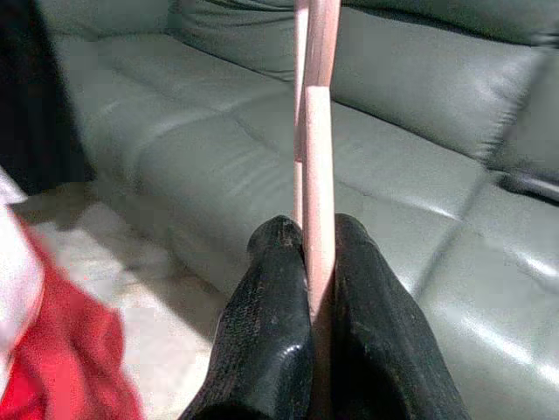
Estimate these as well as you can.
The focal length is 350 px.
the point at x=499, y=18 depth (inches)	30.5
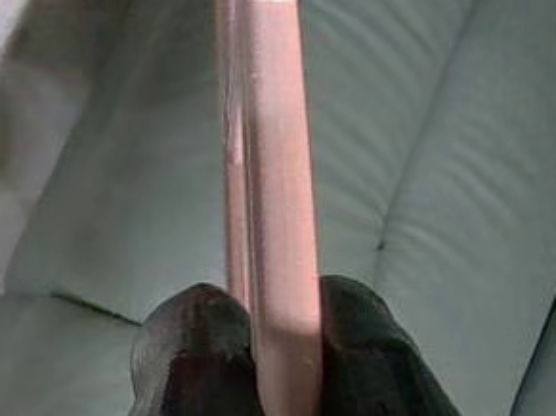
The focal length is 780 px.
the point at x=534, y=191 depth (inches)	31.7
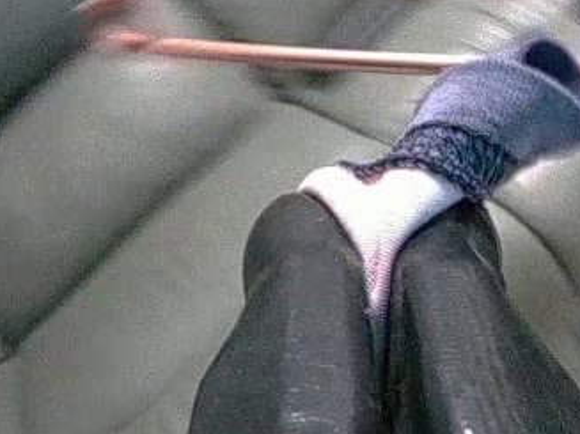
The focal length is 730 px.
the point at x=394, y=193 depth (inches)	3.3
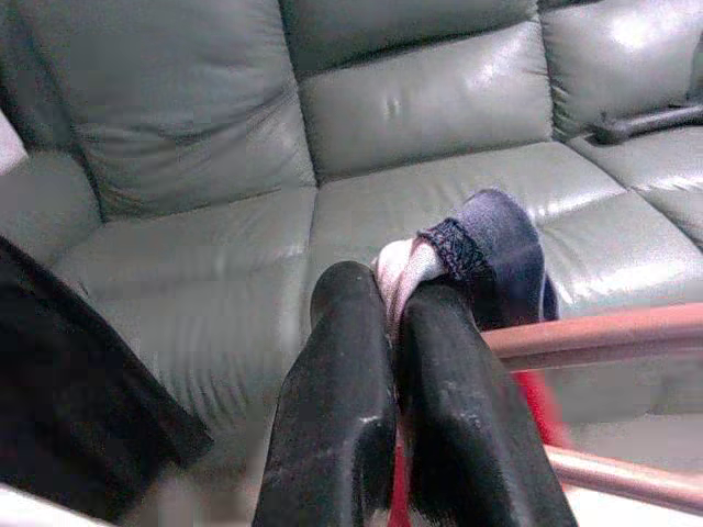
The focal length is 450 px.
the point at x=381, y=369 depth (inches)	2.5
